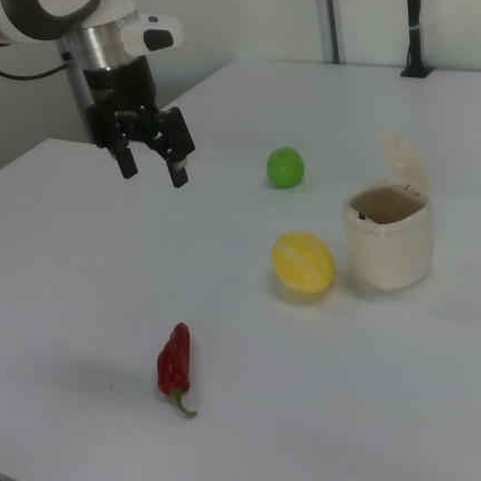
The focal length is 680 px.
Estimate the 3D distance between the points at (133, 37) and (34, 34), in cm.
12.2
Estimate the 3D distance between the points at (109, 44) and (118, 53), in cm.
1.4
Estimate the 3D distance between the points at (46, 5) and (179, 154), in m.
0.23
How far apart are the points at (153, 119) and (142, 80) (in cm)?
4.8
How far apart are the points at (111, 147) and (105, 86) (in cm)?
11.7
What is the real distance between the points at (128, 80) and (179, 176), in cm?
13.4
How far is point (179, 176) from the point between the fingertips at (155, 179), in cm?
5.8
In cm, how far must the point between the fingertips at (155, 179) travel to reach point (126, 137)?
6.9
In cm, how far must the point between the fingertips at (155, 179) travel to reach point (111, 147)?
6.9
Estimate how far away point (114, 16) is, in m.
0.75
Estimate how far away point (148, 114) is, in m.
0.81
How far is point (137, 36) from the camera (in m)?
0.77
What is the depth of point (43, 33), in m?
0.67
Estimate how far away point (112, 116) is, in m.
0.85
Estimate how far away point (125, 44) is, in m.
0.76
